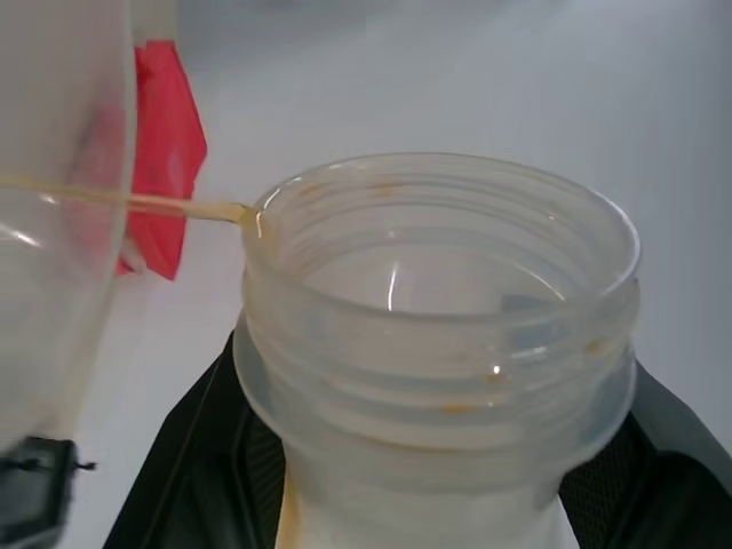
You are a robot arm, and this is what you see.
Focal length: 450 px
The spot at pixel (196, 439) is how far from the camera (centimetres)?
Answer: 6.1
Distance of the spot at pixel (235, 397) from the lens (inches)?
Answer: 2.6
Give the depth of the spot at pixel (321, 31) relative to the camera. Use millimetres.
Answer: 846
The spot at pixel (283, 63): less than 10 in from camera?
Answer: No
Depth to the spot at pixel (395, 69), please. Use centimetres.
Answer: 79.7
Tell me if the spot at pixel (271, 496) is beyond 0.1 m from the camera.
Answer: No
